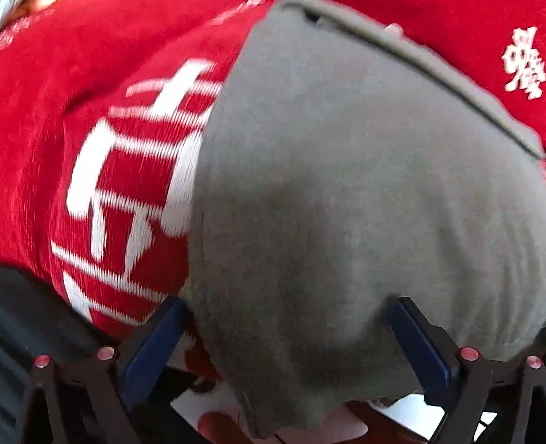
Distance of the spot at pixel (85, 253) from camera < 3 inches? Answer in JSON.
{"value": false}

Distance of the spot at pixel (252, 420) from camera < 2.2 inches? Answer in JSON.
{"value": false}

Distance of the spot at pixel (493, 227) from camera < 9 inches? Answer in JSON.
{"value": true}

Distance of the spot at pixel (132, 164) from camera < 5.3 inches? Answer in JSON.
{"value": true}

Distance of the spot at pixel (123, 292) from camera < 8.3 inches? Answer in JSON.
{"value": true}

